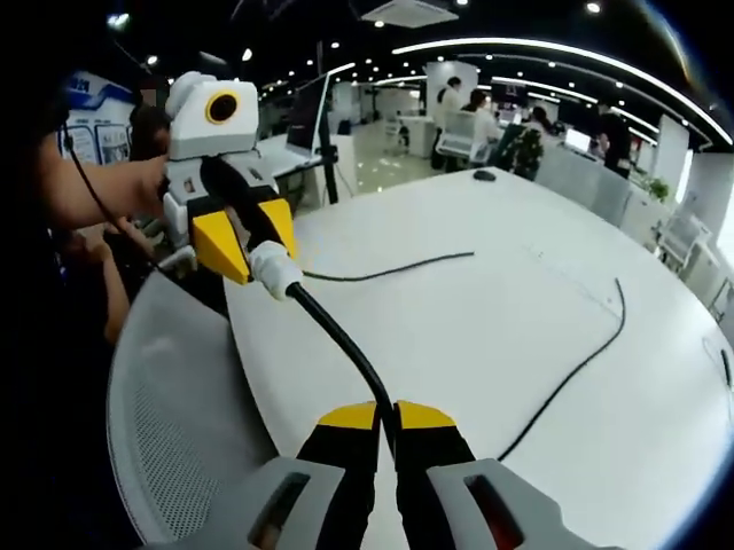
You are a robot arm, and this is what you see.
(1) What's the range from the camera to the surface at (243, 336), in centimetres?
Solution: ~33.5 centimetres
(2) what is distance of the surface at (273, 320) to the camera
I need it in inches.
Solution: ~14.1 inches
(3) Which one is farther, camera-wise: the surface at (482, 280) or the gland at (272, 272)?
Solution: the surface at (482, 280)
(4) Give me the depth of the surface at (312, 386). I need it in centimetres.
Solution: ~27.5 centimetres
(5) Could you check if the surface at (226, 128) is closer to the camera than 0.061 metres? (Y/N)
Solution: N
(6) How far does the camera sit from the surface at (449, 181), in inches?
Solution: ~31.5 inches
